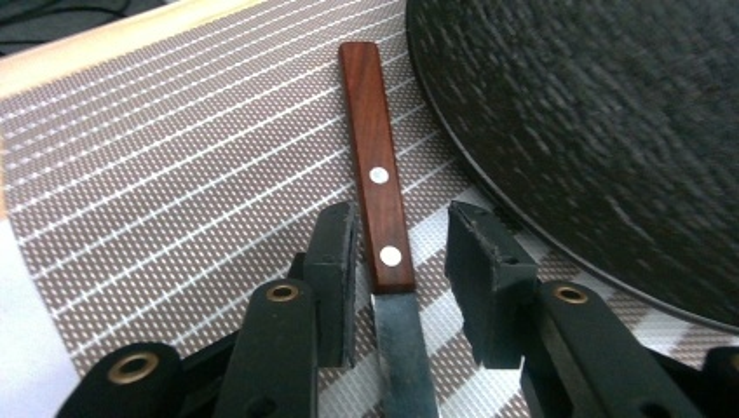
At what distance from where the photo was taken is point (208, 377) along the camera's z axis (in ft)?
0.216

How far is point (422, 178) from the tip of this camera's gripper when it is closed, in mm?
30

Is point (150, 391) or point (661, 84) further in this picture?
point (661, 84)

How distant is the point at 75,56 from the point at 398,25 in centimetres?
13.5

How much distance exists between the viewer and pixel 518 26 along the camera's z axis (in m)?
0.157

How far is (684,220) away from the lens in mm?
125

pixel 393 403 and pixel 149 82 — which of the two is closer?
pixel 393 403

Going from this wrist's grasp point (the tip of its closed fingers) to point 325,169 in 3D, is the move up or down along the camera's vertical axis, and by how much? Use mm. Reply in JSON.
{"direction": "up", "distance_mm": 21}

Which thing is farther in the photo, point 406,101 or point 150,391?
point 406,101

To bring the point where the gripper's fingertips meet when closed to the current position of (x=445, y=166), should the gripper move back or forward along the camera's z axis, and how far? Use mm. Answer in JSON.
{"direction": "forward", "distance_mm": 24}

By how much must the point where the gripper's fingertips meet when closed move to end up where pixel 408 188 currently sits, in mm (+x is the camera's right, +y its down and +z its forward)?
(4, -15, 19)

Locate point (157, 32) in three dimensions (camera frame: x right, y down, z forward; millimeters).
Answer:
(-91, -76, 161)

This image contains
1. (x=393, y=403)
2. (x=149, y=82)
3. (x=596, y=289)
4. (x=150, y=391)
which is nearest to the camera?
(x=150, y=391)

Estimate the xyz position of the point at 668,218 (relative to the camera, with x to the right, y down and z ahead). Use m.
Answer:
(0.099, 0.003, 0.125)

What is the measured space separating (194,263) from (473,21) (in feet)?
0.443

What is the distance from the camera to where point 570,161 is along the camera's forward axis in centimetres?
13.0

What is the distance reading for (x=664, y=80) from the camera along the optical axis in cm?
15.8

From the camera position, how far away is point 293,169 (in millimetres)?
131

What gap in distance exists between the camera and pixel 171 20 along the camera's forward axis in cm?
16.8

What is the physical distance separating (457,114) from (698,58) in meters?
0.130

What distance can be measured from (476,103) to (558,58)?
0.056m

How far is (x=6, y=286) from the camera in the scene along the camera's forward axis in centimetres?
10.5

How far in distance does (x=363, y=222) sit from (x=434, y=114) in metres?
0.041

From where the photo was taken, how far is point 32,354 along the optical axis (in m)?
0.099

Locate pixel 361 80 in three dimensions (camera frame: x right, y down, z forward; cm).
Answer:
(-0.3, -4.7, 14.0)

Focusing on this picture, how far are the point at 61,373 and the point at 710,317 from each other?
0.169 metres

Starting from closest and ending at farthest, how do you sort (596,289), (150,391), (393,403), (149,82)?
(150,391) < (393,403) < (596,289) < (149,82)
